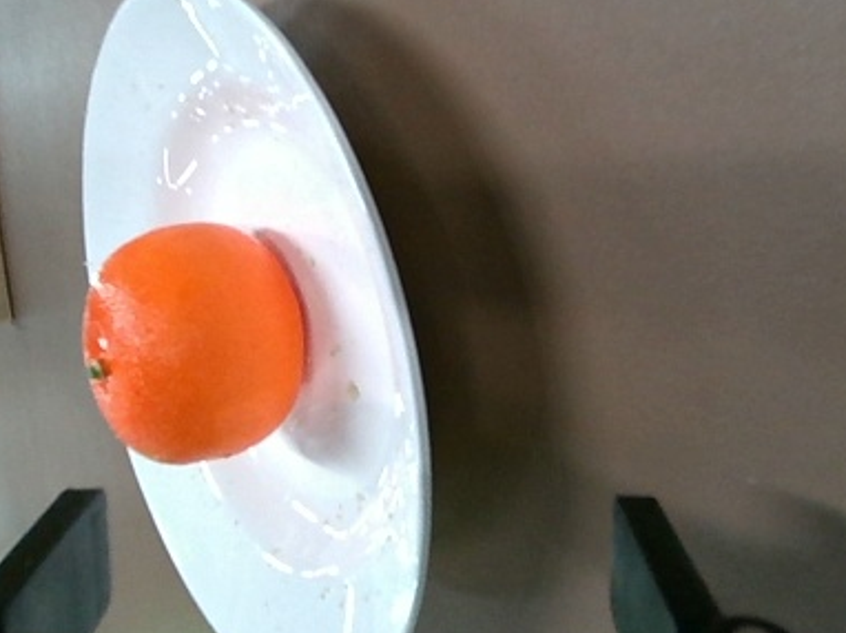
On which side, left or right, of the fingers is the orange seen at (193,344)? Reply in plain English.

In the photo, the orange seen at (193,344) is found to the left of the gripper.

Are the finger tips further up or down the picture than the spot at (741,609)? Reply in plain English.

The finger tips are further up in the picture.

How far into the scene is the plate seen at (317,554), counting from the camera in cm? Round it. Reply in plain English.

In this image, the depth of the plate seen at (317,554) is roughly 26 cm.

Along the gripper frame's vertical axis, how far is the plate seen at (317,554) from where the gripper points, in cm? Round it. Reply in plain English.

The up/down offset of the plate seen at (317,554) from the tool axis, in the end effector's frame, is 6 cm down.

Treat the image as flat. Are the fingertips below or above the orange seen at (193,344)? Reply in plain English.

The fingertips appear below the orange seen at (193,344) in the image.

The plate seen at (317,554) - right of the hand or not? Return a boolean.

False

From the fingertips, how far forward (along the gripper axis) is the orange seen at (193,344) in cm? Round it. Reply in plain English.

Measured along the approach axis, the fingertips are short of the orange seen at (193,344) by 8 cm.

